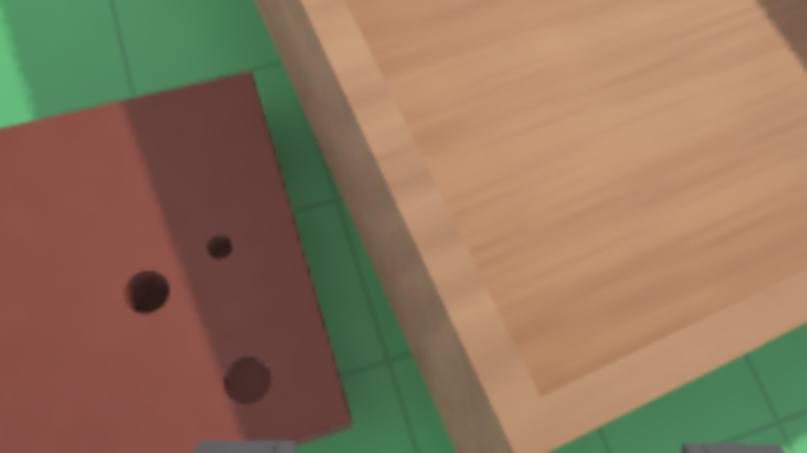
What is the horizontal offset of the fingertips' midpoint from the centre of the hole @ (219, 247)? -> 6.5cm
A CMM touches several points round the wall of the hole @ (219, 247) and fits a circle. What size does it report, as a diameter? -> 0.5cm
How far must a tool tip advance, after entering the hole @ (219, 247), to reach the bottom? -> 0.9cm
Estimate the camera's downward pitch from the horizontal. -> 70 degrees
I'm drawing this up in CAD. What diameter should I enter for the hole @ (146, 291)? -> 0.9cm
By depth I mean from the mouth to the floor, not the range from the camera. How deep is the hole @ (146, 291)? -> 1.3cm
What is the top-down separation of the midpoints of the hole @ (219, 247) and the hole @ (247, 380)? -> 2.7cm
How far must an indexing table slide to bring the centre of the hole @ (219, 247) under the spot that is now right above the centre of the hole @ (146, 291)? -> 1.6cm
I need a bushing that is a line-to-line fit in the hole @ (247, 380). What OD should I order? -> 0.9cm
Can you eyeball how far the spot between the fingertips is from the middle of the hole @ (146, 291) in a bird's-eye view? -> 6.9cm
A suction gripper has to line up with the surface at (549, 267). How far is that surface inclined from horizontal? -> 0 degrees
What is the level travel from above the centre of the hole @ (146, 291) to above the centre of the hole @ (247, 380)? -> 2.7cm
